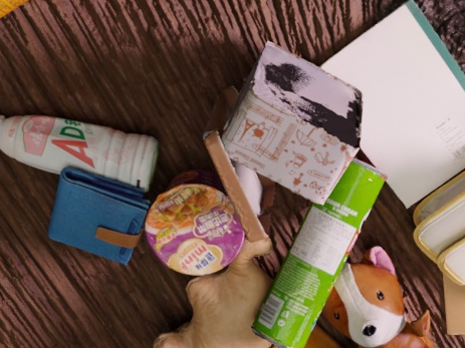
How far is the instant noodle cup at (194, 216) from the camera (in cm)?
107.7
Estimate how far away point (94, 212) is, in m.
1.05
